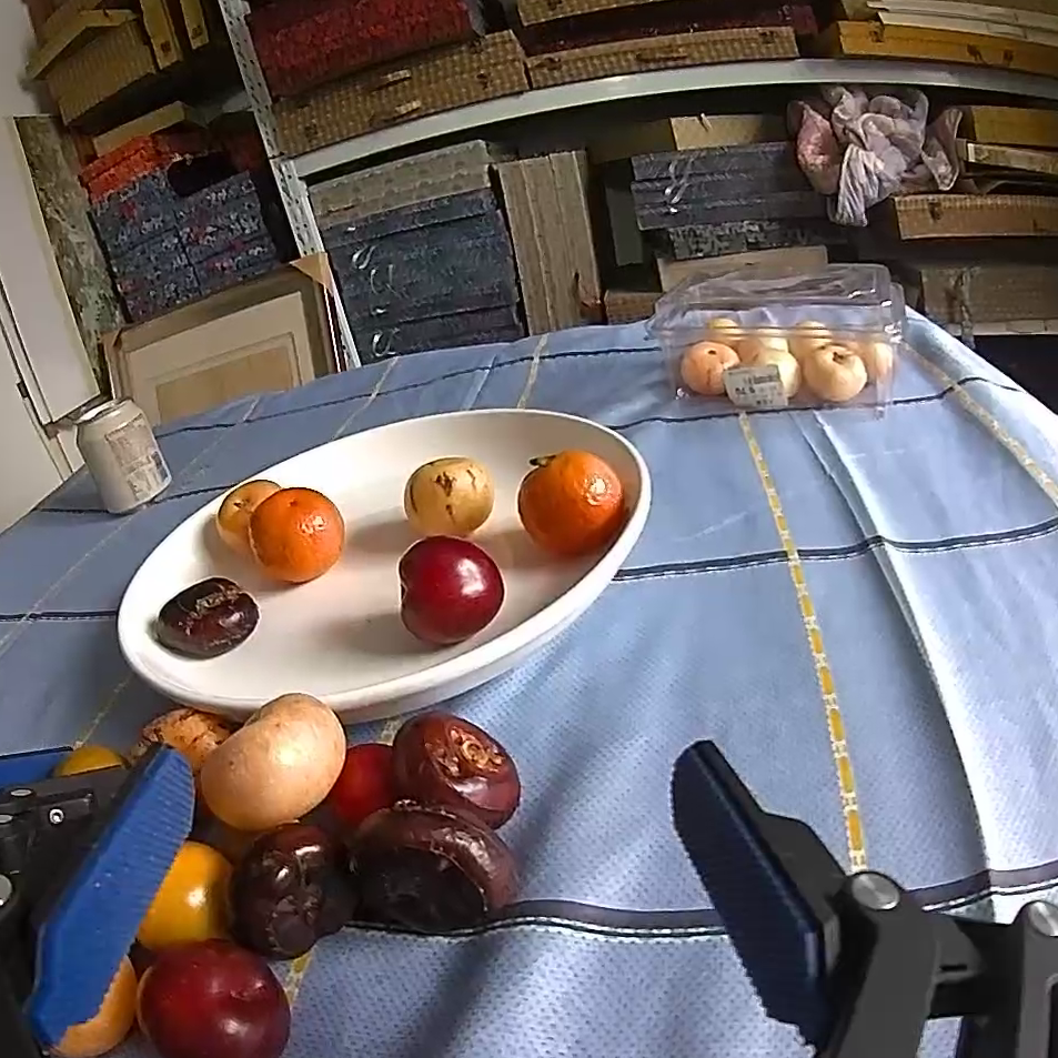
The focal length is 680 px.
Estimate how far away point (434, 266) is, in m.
1.340
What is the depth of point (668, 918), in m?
0.157
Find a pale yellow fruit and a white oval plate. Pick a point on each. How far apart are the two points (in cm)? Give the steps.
Pale yellow fruit: pixel (450, 499), depth ≈ 31.3 cm
White oval plate: pixel (332, 638), depth ≈ 29.4 cm
Gap across the image ≈ 8.1 cm
Depth gap = 31.3 - 29.4 = 1.9 cm
Straight-line distance = √(gap across the image² + depth gap²) = √(8.1² + 1.9²) = 8.3 cm
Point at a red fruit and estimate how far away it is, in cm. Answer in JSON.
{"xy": [215, 1015], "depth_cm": 13.2}
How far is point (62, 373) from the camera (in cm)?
149.1
